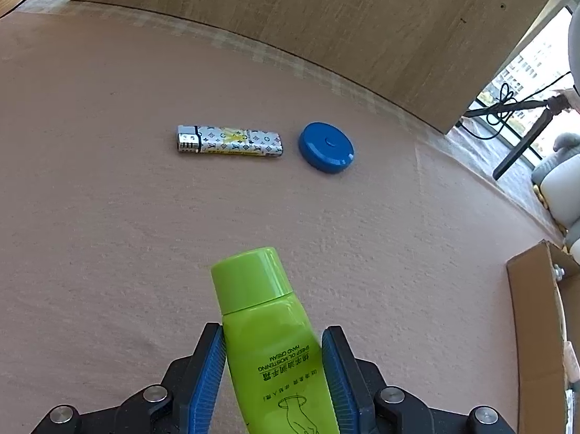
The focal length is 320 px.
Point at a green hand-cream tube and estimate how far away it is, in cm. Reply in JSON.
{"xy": [287, 387], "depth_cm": 10.8}
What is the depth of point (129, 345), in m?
0.17
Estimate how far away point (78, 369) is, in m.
0.15
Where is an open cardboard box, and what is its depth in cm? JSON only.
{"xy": [540, 346], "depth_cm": 25.3}
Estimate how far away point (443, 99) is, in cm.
36.6
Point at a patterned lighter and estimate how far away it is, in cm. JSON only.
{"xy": [230, 141], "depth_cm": 24.1}
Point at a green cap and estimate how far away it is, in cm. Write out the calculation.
Location: (250, 281)
Edge pixels: (215, 292), (282, 267)
Span in pixels = √((282 - 215)² + (292 - 267)²) = 72 px
Actual span ≈ 2.8 cm
Distance = focal length × actual span / span in pixels = 320 × 2.8 / 72 = 12.4 cm
